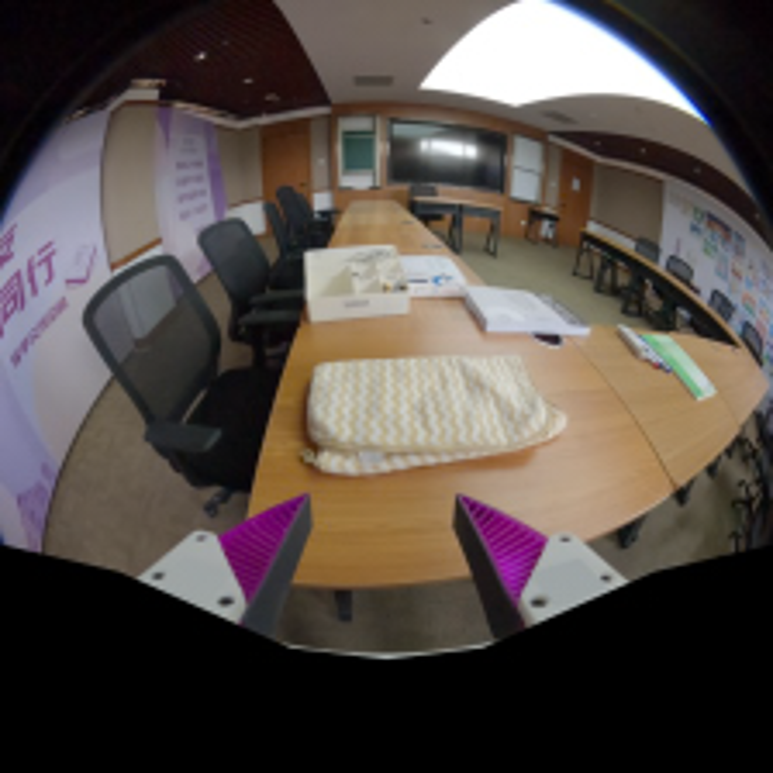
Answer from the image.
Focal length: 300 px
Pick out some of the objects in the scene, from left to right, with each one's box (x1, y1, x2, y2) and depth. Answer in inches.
black office chair: [83, 255, 276, 514]; 25.8 in
black office chair: [197, 217, 304, 366]; 36.5 in
black office chair: [262, 204, 304, 290]; 63.4 in
wooden door: [262, 121, 314, 207]; 153.0 in
black office chair: [276, 186, 331, 252]; 87.5 in
white storage box: [304, 245, 411, 321]; 24.4 in
folded yellow striped cloth: [304, 355, 566, 476]; 14.5 in
large black screen: [390, 121, 507, 193]; 164.9 in
white book: [400, 255, 466, 297]; 29.3 in
white book: [466, 286, 590, 335]; 24.4 in
wooden door: [559, 148, 594, 248]; 171.9 in

